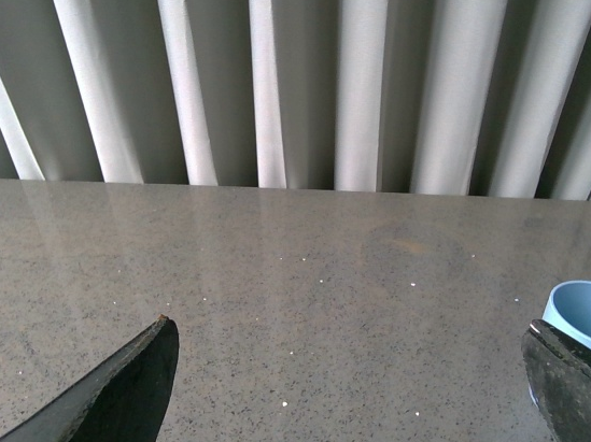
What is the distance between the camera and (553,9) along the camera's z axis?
553 mm

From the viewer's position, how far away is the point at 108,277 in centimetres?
51.9

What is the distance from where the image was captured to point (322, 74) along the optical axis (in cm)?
64.4

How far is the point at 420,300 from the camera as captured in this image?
476 millimetres

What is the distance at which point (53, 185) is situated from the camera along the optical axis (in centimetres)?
76.7

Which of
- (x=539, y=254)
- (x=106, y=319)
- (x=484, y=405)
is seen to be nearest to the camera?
(x=484, y=405)

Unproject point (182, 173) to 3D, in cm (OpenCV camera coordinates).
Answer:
(-20.4, -8.5, 78.7)

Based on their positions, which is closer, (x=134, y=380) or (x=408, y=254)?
(x=134, y=380)

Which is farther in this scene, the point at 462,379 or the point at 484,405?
the point at 462,379

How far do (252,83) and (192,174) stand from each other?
0.18m

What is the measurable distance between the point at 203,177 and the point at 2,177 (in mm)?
385

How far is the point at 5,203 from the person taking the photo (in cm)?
70.4

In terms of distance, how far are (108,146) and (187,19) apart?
0.835ft

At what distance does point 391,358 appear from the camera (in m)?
0.40

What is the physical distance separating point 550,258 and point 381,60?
1.147 ft

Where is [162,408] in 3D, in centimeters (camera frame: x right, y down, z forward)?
(-2.9, 4.0, 9.1)

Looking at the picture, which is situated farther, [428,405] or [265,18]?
[265,18]

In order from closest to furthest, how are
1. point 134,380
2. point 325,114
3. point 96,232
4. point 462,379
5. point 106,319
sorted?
point 134,380
point 462,379
point 106,319
point 96,232
point 325,114

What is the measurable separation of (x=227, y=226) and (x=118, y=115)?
246 millimetres

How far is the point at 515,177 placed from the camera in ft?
2.25

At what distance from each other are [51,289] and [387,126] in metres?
0.51

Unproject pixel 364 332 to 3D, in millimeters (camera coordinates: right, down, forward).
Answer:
(70, 114, 432)

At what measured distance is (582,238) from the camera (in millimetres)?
594
